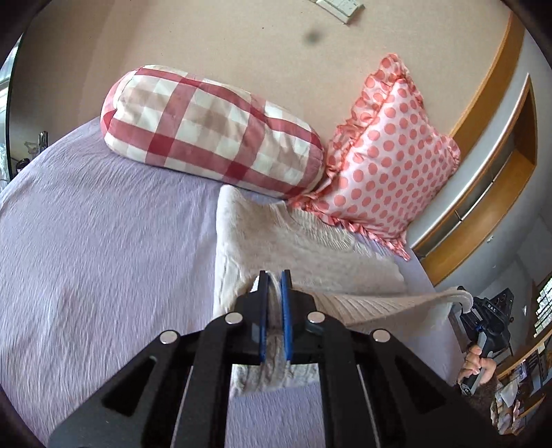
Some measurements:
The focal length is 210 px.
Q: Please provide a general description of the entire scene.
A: A beige knitted garment lies on a bed covered with a lilac sheet, with part of it lifted between a black gripper with blue tips in the foreground and a second gripper, with a human hand beside it, at the right. A checked bolster and a ruffled polka-dot pillow rest at the far side of the bed, in front of a plain wall.
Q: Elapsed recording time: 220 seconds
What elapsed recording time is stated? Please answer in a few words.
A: 220 seconds
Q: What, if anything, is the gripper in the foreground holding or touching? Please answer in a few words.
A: A beige knitted garment
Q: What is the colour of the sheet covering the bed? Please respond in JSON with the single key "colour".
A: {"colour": "lilac"}
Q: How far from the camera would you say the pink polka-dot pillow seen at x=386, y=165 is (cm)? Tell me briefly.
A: Estimated at 42.6 cm.
